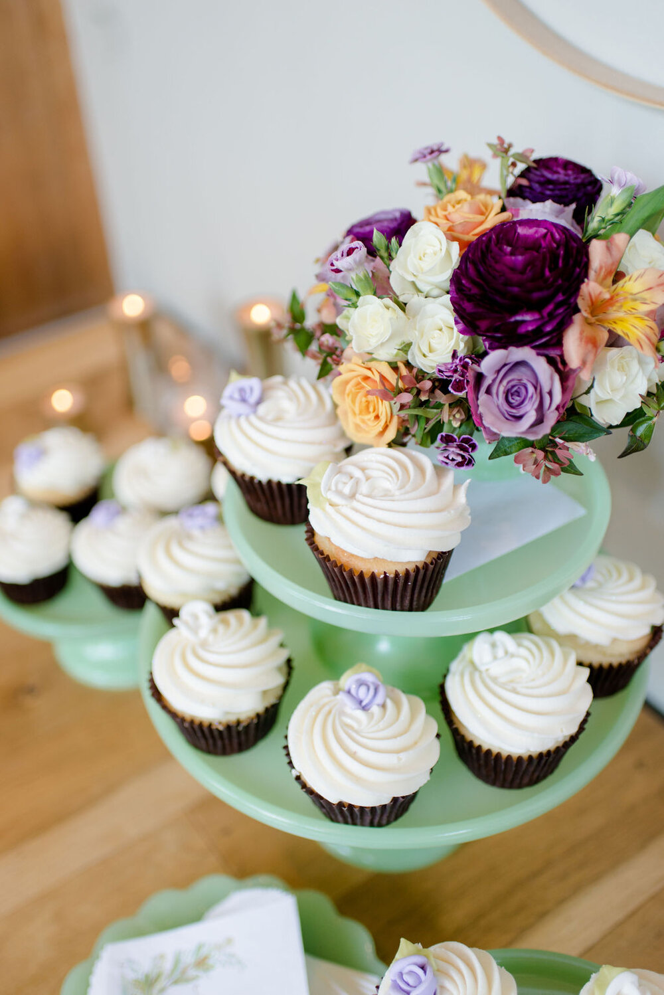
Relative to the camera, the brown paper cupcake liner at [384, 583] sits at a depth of 613 millimetres.
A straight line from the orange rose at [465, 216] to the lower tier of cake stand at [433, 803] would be 311 millimetres long.
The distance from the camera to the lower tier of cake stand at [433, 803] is 666 millimetres.
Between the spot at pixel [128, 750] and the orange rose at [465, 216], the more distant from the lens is the spot at pixel [128, 750].
